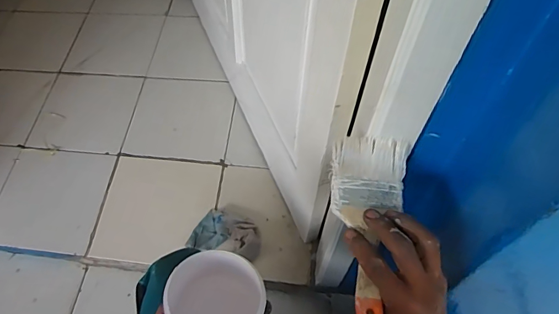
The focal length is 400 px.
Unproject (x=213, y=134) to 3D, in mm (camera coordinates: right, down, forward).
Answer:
(-197, -65, 1174)

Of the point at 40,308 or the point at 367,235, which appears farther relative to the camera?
the point at 40,308

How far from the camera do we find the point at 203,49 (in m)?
1.363

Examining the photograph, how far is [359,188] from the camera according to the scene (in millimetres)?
455

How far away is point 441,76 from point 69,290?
96.3cm

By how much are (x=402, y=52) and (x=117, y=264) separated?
34.56 inches

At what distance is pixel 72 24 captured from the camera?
1.547 meters

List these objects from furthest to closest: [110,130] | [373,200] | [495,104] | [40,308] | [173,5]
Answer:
[173,5]
[110,130]
[40,308]
[373,200]
[495,104]

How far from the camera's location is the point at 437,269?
413mm

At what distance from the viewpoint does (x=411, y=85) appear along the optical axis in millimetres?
396

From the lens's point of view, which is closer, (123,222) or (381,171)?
(381,171)

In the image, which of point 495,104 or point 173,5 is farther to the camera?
point 173,5

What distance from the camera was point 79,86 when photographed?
1.265m

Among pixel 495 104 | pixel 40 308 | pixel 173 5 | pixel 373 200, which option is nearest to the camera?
pixel 495 104

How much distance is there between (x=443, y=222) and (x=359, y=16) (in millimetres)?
266

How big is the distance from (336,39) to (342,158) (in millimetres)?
142

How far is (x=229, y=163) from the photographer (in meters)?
1.118

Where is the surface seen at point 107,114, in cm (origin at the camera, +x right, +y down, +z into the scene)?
(-53.5, -13.2, 119.9)

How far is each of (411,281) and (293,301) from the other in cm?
59.0

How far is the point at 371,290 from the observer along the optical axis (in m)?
0.417

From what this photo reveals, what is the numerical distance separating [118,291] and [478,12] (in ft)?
3.045

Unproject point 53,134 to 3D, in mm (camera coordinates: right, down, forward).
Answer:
(-690, -70, 1156)

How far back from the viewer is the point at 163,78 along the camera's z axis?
51.19 inches
